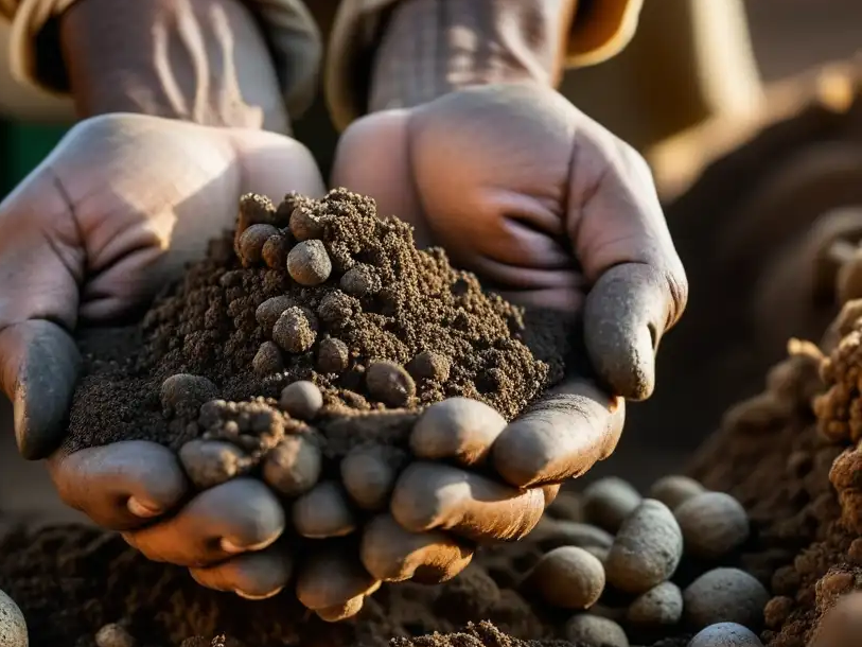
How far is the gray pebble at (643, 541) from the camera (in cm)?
61.8
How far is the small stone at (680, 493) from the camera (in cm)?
67.7
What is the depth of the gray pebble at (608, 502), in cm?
67.8
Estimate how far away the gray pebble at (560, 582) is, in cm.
60.8
